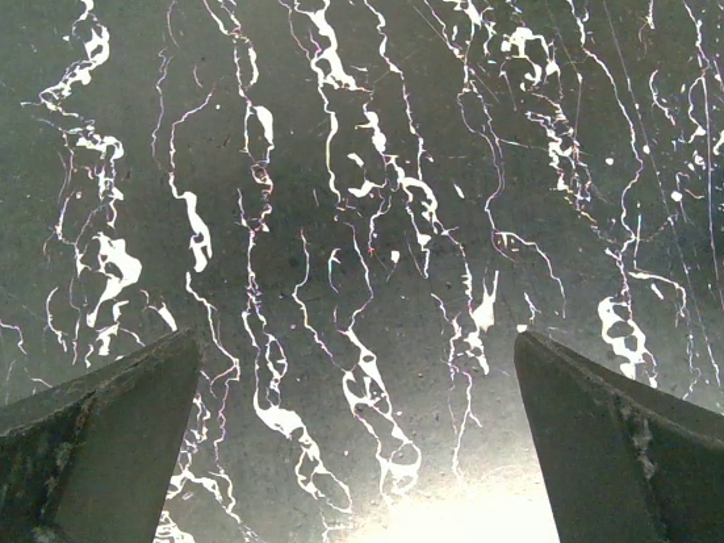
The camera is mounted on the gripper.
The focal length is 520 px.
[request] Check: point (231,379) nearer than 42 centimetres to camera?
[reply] yep
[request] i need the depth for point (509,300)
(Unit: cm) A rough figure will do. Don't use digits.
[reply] thirty-two centimetres
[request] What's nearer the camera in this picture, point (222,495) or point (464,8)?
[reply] point (222,495)
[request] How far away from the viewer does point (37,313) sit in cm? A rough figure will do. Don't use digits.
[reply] thirty-two centimetres
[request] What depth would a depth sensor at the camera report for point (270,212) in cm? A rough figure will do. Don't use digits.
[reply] thirty-three centimetres
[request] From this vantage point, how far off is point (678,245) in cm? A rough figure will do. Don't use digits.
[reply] thirty-three centimetres
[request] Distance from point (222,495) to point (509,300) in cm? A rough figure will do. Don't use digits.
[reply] twenty-one centimetres
